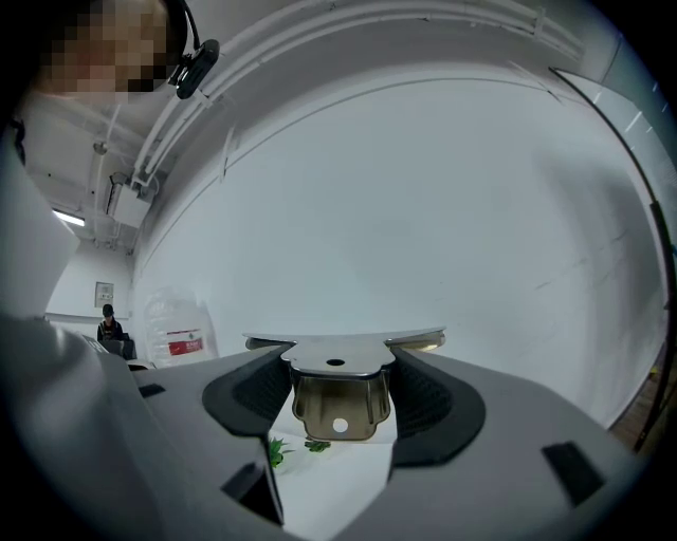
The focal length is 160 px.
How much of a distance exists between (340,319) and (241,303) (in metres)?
0.43

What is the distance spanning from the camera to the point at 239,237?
25.97 inches

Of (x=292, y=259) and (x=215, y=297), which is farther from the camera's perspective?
(x=215, y=297)

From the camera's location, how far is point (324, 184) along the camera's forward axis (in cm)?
54.7

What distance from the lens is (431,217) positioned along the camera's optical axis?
0.41 m

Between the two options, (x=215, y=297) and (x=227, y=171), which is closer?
(x=215, y=297)

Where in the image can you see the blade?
(345,341)

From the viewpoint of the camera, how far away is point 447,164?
40.9 cm

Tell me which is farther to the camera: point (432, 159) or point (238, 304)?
point (238, 304)

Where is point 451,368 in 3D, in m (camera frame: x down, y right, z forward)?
(0.050, 0.056, 0.064)

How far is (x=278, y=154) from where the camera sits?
0.68 m

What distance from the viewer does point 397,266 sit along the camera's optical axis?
0.42 m

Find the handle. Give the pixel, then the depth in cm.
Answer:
(339, 405), 8.1 cm

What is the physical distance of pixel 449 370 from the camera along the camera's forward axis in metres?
0.06

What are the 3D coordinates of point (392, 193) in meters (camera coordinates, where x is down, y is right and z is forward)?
(-0.235, 0.164, 0.456)

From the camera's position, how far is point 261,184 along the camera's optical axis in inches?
26.48

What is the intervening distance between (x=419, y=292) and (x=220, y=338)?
84.6cm

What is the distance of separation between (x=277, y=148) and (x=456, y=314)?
1039mm

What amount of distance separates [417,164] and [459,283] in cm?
39.9
